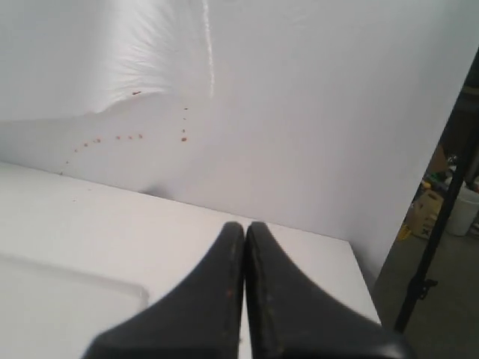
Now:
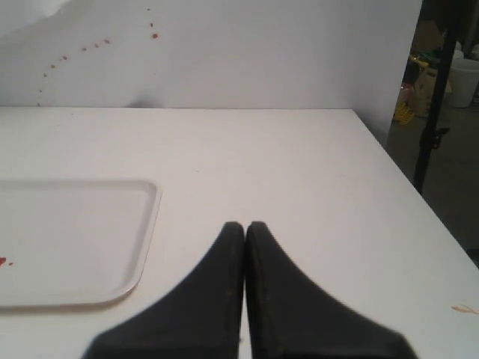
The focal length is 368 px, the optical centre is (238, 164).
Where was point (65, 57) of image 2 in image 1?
[99, 140]
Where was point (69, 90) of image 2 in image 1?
[93, 167]
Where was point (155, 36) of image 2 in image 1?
[184, 139]
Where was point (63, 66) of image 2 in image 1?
[95, 147]
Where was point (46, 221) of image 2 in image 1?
[39, 312]
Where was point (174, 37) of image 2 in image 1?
[199, 144]
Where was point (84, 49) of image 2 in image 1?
[117, 138]
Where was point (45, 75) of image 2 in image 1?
[75, 151]
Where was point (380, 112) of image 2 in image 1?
[374, 253]
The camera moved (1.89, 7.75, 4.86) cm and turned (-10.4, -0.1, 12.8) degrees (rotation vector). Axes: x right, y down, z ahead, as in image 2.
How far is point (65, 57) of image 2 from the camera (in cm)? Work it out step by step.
Match in image 1: (99, 140)
Lens distortion: small
Without the rotation = (99, 140) rotated by (10.4, 0.1, -12.8) degrees = (87, 104)
Parallax in y = 104 − 57 = 47 px
Pixels from centre = 104 − 164 = -60 px
Depth = (focal length × move down − pixels from centre × move ahead) ÷ parallax = (368 × 7.75 − (-60) × 4.86) ÷ 47 = (2852 − (-291.6)) ÷ 47 = 3143.6 ÷ 47 = 66.9 cm
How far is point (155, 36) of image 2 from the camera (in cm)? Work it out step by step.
Match in image 1: (184, 139)
Lens distortion: small
Without the rotation = (184, 139) rotated by (10.4, 0.1, -12.8) degrees = (171, 84)
Parallax in y = 84 − 36 = 48 px
Pixels from centre = 84 − 164 = -80 px
Depth = (focal length × move down − pixels from centre × move ahead) ÷ parallax = (368 × 7.75 − (-80) × 4.86) ÷ 48 = (2852 − (-388.8)) ÷ 48 = 3240.8 ÷ 48 = 67.5 cm
